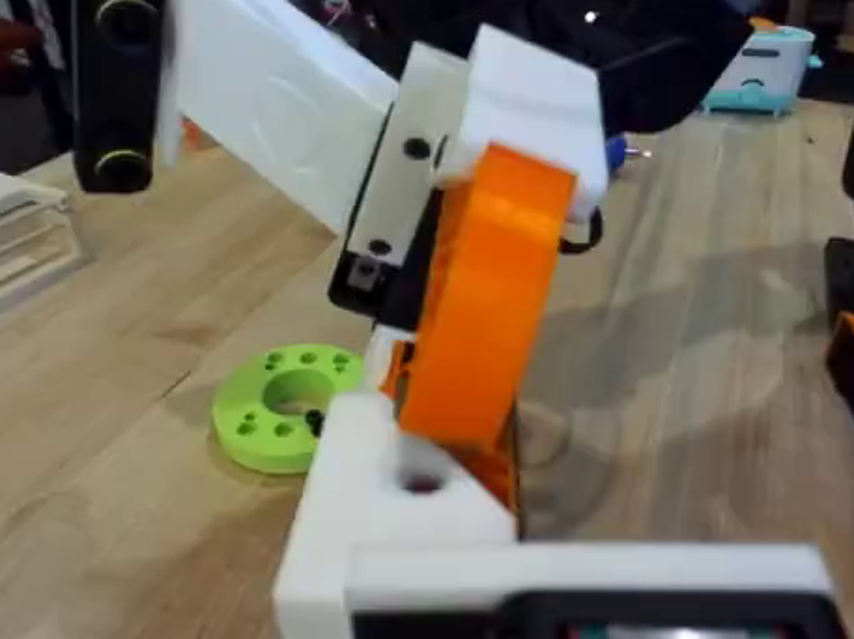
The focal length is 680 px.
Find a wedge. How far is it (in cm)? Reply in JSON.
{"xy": [484, 303], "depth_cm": 11.8}
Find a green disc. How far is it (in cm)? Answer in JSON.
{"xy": [286, 406], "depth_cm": 39.3}
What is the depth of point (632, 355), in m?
0.448
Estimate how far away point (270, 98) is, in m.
0.228
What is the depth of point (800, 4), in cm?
197.2
